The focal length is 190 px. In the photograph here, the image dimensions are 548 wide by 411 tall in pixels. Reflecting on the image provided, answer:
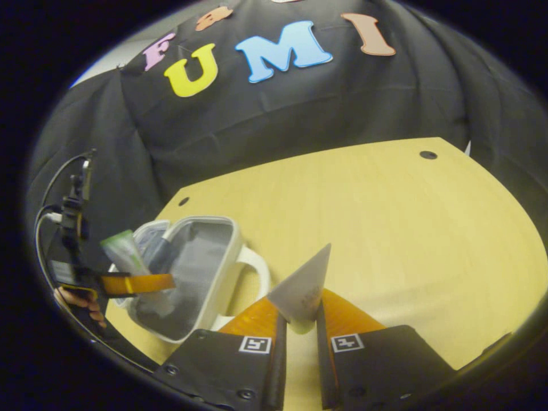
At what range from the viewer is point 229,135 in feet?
2.42

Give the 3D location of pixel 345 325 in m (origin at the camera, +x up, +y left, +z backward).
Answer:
(-0.076, -0.037, -0.075)

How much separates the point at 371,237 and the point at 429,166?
30.6 centimetres

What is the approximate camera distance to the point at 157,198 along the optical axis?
1.02m

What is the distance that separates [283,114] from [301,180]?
0.36 meters

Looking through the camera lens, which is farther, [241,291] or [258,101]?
[258,101]

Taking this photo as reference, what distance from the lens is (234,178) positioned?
651 mm

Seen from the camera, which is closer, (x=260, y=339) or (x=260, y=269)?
(x=260, y=339)

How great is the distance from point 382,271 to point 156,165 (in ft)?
4.03

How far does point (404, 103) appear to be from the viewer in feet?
1.48

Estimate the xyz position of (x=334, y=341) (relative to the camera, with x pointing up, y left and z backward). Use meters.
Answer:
(-0.074, -0.026, -0.060)

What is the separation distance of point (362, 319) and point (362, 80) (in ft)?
2.46

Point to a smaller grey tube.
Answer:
(305, 286)

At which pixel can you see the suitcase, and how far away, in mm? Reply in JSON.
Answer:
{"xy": [201, 268], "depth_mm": 333}

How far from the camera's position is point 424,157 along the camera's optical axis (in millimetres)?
369

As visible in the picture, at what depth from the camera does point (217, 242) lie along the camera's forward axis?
1.241ft

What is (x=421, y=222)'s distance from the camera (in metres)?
0.24

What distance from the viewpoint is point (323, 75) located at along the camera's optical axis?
0.48m

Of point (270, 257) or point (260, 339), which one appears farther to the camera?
point (270, 257)
